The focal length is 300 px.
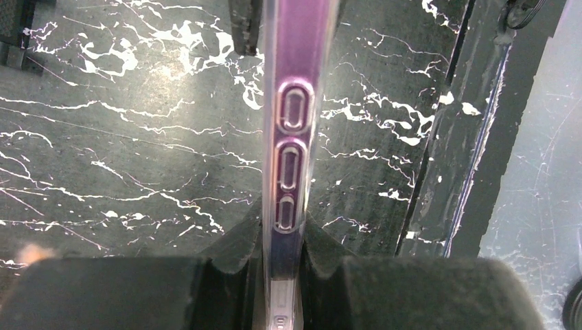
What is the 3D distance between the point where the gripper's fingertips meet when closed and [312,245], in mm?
64

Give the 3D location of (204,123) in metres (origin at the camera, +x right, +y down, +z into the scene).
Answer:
(-0.074, -0.040, 0.270)

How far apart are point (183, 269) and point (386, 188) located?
326 mm

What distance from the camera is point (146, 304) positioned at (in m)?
0.030

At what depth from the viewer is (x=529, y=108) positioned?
1.227ft

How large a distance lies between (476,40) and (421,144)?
0.134 metres

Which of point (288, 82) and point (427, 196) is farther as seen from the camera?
point (427, 196)

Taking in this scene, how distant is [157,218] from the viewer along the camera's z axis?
0.272 m

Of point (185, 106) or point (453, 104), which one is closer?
point (185, 106)

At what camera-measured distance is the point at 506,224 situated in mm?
396

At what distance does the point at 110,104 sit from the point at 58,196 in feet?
0.290

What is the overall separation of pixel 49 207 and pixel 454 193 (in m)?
0.424

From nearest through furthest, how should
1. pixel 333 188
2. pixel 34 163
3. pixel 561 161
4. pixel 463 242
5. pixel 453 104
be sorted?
pixel 34 163 → pixel 333 188 → pixel 453 104 → pixel 463 242 → pixel 561 161

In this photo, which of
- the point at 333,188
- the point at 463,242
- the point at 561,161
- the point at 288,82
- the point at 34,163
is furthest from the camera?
the point at 561,161

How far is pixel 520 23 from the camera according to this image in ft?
1.061

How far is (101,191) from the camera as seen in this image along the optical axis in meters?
0.256

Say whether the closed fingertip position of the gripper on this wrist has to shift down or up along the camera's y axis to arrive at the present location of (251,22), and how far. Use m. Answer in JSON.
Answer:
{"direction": "up", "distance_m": 0.052}

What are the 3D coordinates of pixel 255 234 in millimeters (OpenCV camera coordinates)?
(-9, 21, 94)

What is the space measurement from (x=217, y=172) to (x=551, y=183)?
452 mm

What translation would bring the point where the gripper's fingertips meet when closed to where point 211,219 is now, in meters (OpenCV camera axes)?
(-0.069, 0.032, 0.137)

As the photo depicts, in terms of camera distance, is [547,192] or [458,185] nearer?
[458,185]

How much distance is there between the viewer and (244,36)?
72 millimetres

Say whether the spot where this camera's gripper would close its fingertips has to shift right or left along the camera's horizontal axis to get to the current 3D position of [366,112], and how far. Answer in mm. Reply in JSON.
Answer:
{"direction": "right", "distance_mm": 87}

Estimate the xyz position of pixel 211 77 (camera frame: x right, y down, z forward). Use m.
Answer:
(-0.066, -0.081, 0.266)

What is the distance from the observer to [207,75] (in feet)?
0.868

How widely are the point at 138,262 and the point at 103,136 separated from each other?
25.9 cm

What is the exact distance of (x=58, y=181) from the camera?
0.805ft
